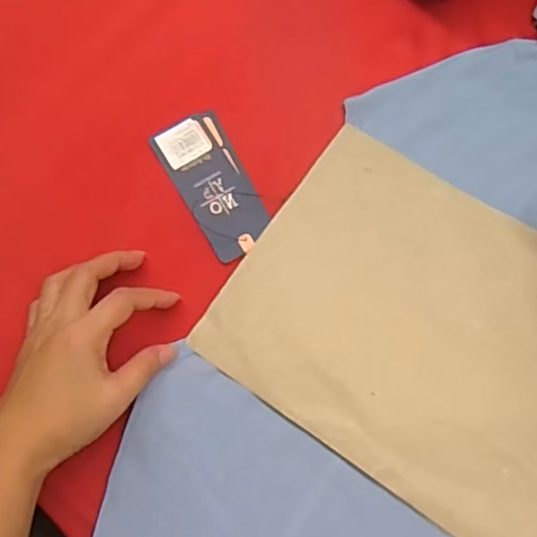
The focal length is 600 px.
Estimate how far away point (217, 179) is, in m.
0.45
